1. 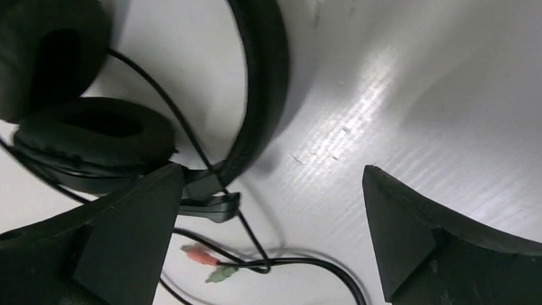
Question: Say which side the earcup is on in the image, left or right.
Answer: left

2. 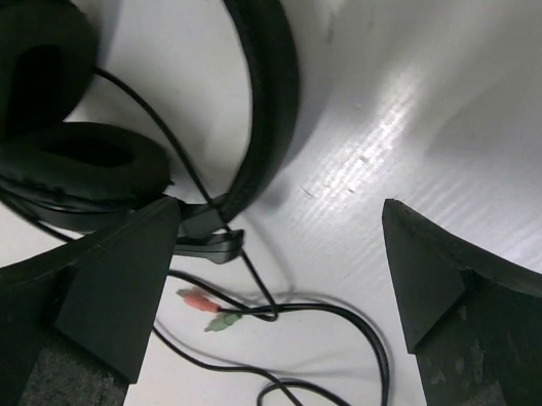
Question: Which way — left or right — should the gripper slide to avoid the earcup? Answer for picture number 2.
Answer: right

